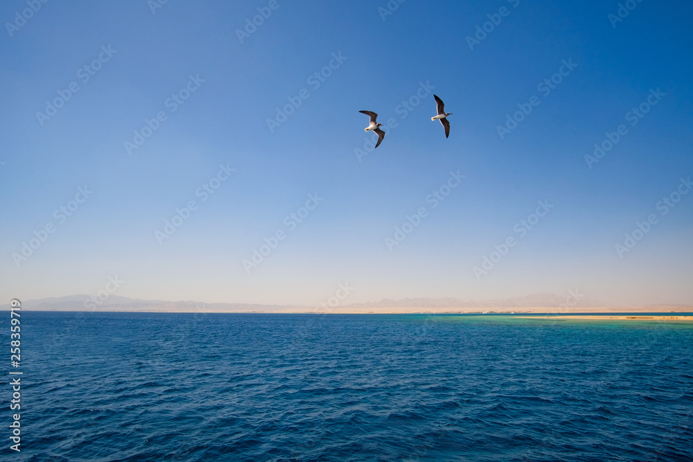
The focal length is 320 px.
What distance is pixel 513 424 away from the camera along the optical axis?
18.4 meters

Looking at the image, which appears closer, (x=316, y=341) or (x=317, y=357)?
(x=317, y=357)

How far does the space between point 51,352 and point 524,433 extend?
55839 mm

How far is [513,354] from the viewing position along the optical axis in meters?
43.3

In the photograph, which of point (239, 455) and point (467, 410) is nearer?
point (239, 455)

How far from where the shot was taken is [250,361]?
126 feet

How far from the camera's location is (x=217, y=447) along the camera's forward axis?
15.6m

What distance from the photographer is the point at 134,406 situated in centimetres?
2114

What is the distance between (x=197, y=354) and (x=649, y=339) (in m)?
81.9

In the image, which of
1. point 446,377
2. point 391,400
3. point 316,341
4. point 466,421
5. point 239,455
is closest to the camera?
point 239,455

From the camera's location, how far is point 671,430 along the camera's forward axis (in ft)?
57.6

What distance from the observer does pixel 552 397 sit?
2347 cm

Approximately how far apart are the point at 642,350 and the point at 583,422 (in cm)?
4199

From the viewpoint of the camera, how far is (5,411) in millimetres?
19828

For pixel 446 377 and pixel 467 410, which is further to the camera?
pixel 446 377

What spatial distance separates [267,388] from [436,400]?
13267 millimetres

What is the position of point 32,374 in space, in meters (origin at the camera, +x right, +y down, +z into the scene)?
(-29.61, 13.54, 30.11)

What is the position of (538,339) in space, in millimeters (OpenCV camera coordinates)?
(37993, 21495, 63000)

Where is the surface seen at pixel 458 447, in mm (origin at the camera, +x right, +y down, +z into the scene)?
(5429, 10522, 15469)

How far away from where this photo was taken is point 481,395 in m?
23.8

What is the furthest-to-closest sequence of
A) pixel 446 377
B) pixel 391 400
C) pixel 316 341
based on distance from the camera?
pixel 316 341, pixel 446 377, pixel 391 400

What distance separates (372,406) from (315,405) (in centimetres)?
386

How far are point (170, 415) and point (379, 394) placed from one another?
14.2 meters
